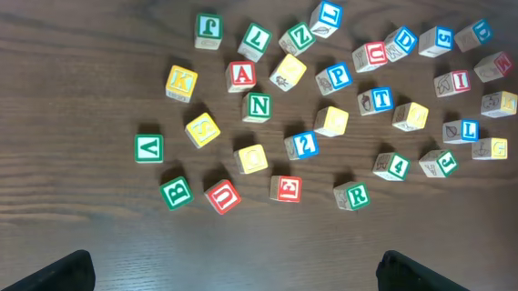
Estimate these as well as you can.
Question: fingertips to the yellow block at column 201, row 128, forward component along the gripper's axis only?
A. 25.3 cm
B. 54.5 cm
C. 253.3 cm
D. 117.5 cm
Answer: A

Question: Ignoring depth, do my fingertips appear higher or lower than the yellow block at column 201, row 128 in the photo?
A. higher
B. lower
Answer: B

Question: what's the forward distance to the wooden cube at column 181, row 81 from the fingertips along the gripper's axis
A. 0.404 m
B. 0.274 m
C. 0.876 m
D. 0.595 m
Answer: B

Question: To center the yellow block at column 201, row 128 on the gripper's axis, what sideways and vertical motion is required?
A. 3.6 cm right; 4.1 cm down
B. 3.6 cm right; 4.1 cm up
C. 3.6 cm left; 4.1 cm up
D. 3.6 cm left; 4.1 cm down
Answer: D

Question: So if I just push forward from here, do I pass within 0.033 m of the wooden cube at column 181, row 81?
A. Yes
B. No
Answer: B

